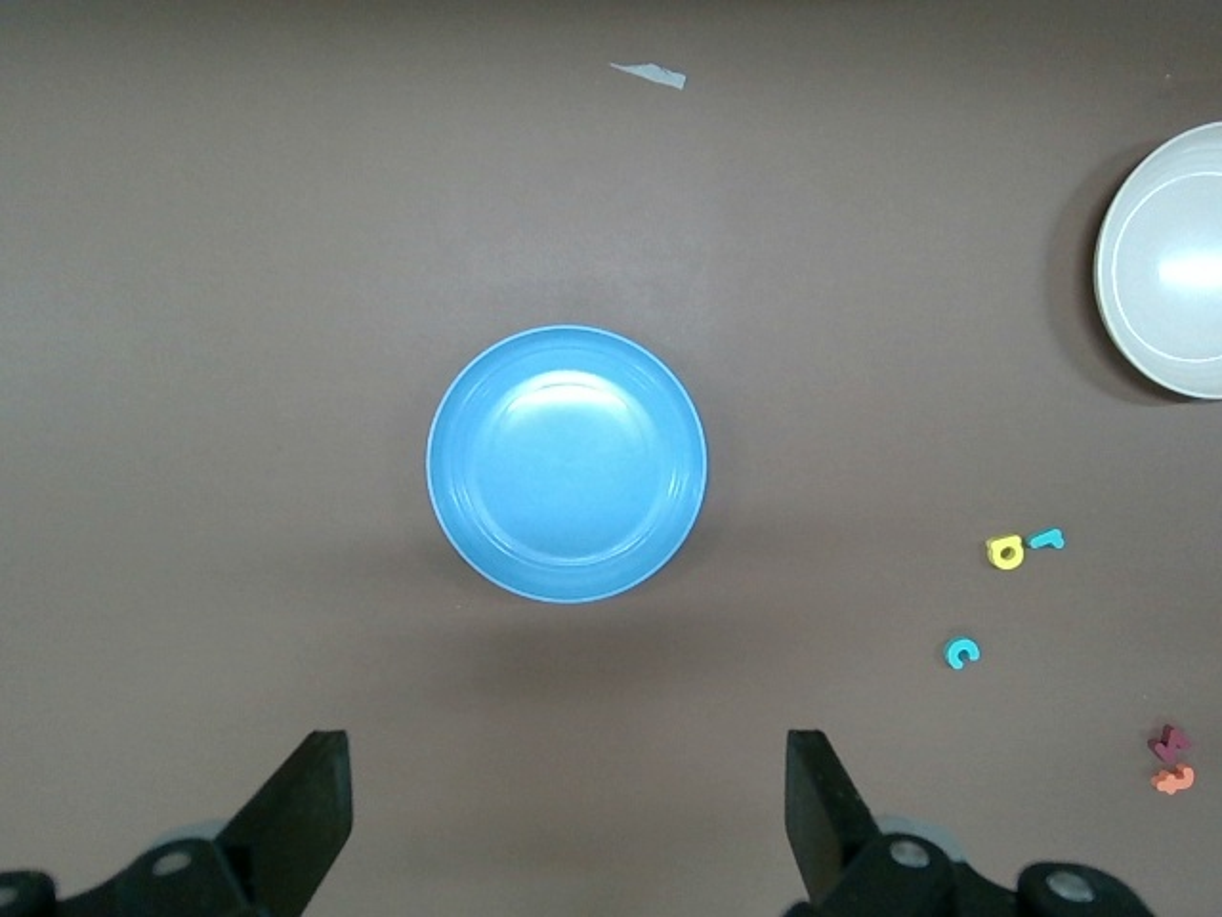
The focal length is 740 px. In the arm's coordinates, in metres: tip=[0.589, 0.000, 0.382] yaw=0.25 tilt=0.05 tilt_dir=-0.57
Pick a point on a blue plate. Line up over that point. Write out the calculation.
Blue plate: at (566, 440)
Where the gripper would land: (586, 487)
Error right in the image ≈ -0.015 m
Error up in the image ≈ 0.036 m
Image right, in the arm's axes = (cos(yaw), sin(yaw)) = (cos(0.25), sin(0.25)) = (0.969, 0.247)
Image up, in the arm's axes = (-sin(yaw), cos(yaw)) = (-0.247, 0.969)
Move = error right × image right + error up × image up = -0.015 × (0.969, 0.247) + 0.036 × (-0.247, 0.969) = (-0.023, 0.031) m
New position = tip + move = (0.589, 0.000) + (-0.023, 0.031) = (0.566, 0.031) m
Distance to move = √((-0.023)² + 0.031²) = 0.039 m
Lined up already (within 0.02 m)? 0.039 ≥ 0.02, so no
